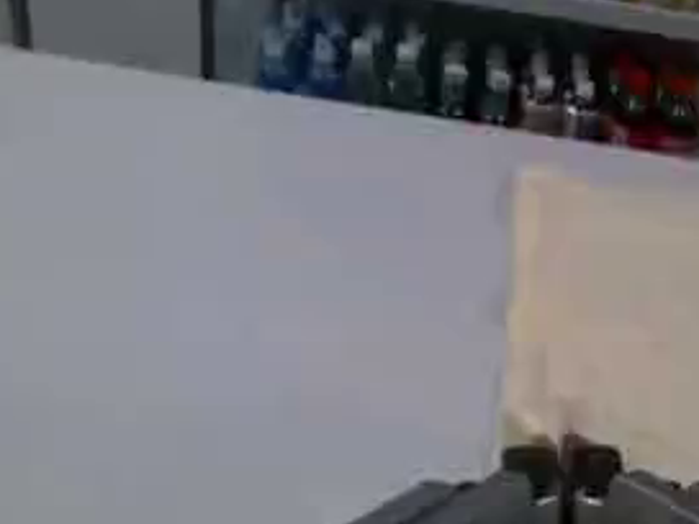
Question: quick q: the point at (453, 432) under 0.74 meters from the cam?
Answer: Yes.

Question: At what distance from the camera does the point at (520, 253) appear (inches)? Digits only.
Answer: 18.3

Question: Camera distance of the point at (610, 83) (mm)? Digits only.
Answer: 1349

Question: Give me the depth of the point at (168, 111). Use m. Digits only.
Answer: 0.593

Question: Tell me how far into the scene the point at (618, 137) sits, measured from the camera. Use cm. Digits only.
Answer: 133.4

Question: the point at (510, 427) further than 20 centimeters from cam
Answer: Yes.

